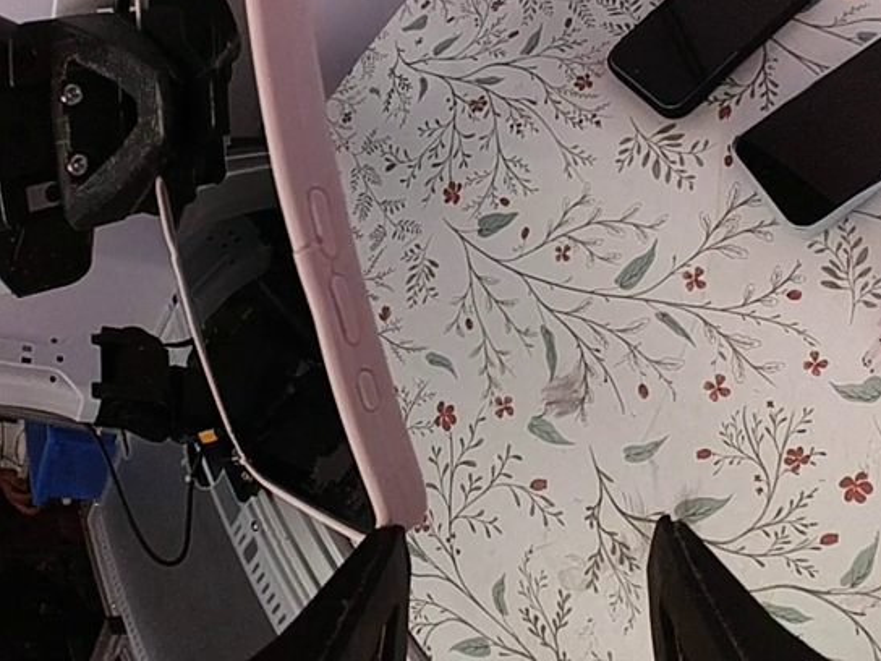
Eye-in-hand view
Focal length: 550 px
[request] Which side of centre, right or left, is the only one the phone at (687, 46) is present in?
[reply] right
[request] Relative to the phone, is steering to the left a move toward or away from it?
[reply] away from
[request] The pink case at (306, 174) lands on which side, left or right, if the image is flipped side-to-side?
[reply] right
